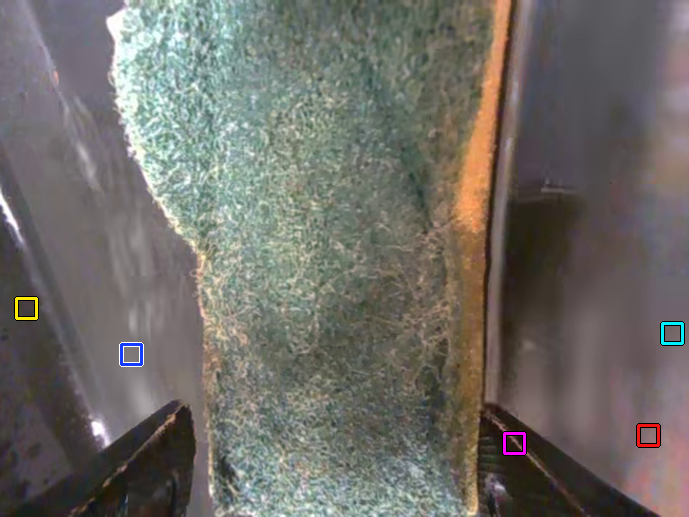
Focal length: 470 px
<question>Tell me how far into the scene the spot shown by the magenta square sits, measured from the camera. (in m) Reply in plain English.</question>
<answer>0.075 meters from the camera.</answer>
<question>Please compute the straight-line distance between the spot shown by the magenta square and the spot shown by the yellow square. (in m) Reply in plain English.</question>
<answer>Approximately 0.106 meters.</answer>
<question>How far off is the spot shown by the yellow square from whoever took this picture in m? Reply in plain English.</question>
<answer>Somewhere near 0.104 meters.</answer>
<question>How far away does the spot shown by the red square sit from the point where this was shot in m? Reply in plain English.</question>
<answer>That's 0.099 meters.</answer>
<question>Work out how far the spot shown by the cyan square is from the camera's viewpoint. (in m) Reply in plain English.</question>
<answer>0.090 meters or so.</answer>
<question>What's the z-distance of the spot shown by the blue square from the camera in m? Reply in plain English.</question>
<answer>That's 0.110 meters.</answer>
